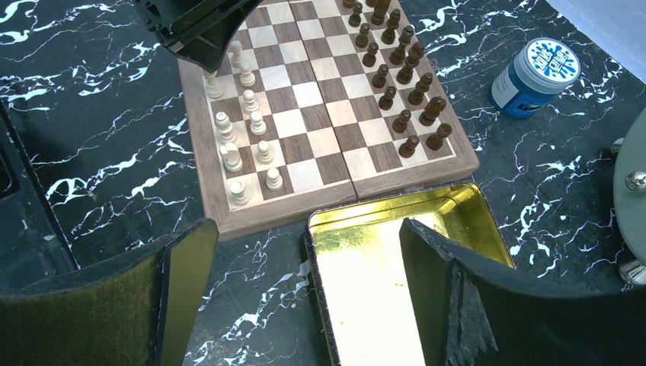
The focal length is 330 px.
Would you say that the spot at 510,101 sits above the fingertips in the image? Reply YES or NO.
YES

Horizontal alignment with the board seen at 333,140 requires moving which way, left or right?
right

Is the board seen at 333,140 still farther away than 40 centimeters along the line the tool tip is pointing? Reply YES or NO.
NO

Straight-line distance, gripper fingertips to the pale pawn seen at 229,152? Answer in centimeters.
around 16.8 centimeters

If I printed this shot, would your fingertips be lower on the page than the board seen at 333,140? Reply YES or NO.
YES

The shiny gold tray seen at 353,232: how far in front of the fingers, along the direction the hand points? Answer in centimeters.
around 9.5 centimeters

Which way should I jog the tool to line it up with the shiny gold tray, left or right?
right

